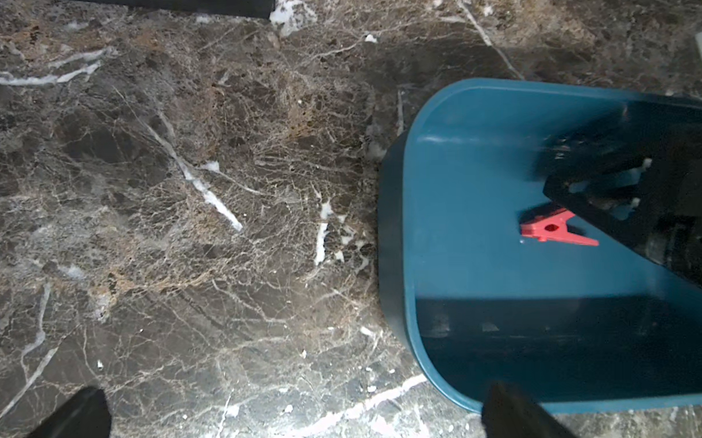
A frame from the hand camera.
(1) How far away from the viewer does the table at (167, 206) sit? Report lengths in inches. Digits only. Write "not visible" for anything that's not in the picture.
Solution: 8.9
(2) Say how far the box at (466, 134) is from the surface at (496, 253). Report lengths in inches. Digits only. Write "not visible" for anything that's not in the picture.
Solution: 3.2
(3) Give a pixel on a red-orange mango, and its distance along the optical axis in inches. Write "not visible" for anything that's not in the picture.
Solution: not visible
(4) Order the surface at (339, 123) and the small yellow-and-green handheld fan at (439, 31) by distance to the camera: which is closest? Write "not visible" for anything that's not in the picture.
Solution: not visible
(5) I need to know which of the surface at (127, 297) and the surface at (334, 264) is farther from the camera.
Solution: surface at (334, 264)
